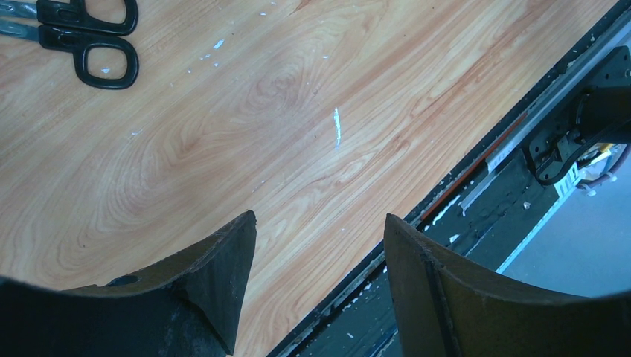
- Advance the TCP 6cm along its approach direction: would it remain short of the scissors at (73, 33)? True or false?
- True
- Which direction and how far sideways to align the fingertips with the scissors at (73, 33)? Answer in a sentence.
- The sideways correction needed to align the end effector with the scissors at (73, 33) is 5.5in left.
